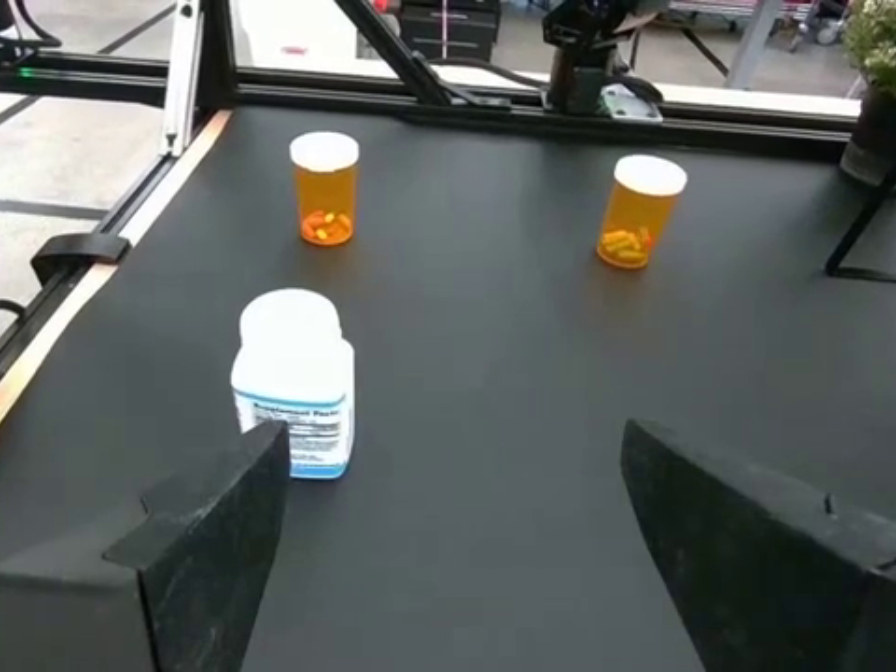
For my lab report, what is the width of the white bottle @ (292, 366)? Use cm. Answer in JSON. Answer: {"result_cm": 5.0}
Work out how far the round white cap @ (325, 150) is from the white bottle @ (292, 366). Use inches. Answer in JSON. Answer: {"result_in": 8.3}
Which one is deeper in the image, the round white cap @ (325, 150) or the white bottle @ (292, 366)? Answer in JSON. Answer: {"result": "round white cap"}
